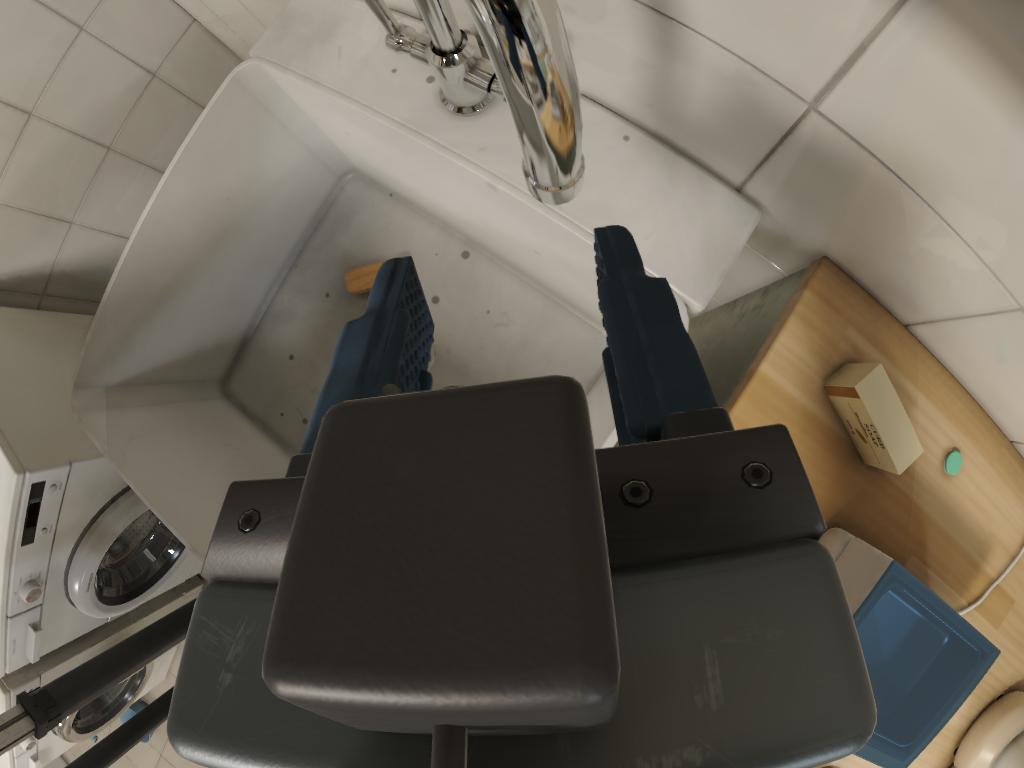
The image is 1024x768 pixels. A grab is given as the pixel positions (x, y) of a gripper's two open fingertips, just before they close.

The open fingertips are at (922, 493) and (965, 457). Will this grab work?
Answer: No

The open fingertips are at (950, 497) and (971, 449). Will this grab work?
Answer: No

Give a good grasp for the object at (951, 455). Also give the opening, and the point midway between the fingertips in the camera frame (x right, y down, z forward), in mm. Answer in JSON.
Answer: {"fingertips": [[936, 488], [962, 435]], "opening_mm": 60, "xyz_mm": [425, 76, 372]}

